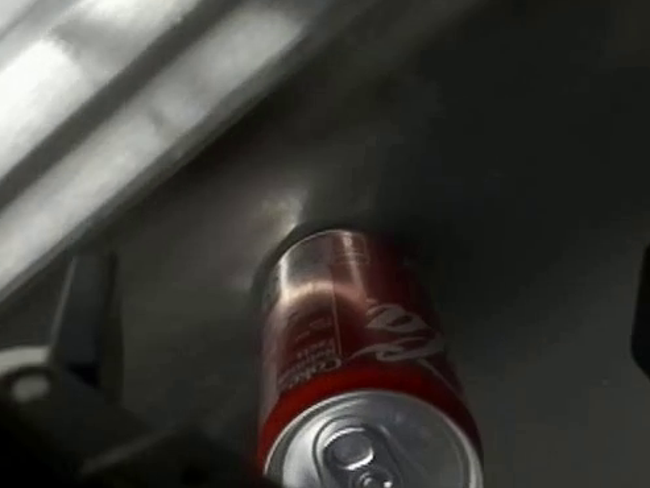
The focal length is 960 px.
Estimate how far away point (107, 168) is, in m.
0.198
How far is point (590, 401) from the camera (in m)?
0.342
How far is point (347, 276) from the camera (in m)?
0.290
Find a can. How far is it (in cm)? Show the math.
Location: (367, 426)
Edges: (263, 373), (449, 362)
Size in pixels = sqrt((449 - 263)**2 + (373 - 362)**2) = 186 px
Physical size ~ 4.9 cm
Distance from the camera = focal length * physical size / size in pixels = 960 * 4.9 / 186 = 25.3 cm
